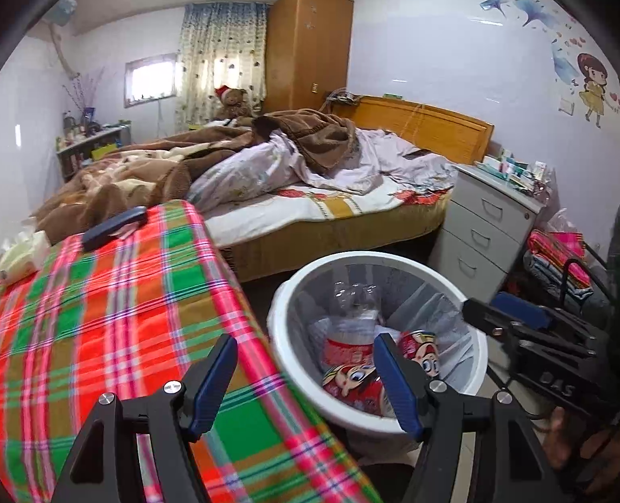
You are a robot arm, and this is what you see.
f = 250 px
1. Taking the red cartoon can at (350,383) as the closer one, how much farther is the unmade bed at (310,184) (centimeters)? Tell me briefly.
About 69 centimetres.
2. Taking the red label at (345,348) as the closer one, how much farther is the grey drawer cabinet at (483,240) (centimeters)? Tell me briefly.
About 56 centimetres.
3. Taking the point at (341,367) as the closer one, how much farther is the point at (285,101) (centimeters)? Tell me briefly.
About 164 centimetres.
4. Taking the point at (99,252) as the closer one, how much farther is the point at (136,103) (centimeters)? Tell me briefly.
About 139 centimetres.
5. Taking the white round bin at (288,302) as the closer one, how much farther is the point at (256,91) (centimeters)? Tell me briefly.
About 189 centimetres.
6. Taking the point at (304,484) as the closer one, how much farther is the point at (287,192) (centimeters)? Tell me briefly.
About 69 centimetres.
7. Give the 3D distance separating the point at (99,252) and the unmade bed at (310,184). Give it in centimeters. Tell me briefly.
Estimated: 72 centimetres.
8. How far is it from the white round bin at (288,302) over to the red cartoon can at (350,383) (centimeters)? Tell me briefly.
Looks like 10 centimetres.
